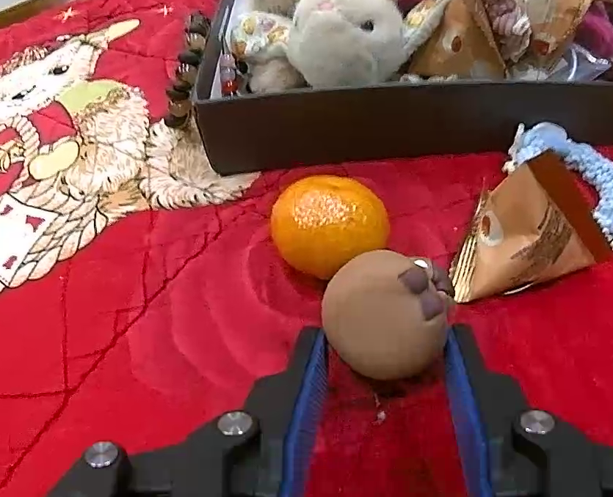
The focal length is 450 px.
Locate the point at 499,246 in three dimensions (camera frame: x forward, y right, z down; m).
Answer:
(0.142, 0.065, 0.000)

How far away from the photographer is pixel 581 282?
0.475 ft

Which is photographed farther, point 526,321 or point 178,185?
point 178,185

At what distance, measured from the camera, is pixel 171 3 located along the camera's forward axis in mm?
344

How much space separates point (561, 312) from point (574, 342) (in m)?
0.013

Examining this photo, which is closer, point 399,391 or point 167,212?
point 399,391

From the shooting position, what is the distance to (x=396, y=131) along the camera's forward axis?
0.601 feet

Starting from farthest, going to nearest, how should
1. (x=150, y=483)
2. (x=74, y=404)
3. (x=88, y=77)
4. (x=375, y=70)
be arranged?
(x=88, y=77) → (x=375, y=70) → (x=74, y=404) → (x=150, y=483)

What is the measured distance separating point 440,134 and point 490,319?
86mm

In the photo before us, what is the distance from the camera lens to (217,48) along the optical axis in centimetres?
21.9

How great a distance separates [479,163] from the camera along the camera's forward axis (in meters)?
0.190

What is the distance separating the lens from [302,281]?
158mm

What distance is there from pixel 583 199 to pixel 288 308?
10.6 centimetres

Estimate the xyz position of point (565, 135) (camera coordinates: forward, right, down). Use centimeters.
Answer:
(18.2, 12.1, -5.3)

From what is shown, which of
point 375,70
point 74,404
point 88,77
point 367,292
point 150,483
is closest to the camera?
point 150,483

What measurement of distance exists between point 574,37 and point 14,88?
14.80 inches

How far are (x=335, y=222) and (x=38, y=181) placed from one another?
0.167 m

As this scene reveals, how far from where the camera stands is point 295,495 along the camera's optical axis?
0.071m

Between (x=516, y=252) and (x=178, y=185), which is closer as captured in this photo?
(x=516, y=252)

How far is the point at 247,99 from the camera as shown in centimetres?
16.7

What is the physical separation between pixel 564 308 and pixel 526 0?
0.142 m

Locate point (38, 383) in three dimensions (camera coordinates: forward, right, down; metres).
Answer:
(0.138, -0.099, 0.049)

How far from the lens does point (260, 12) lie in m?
0.223
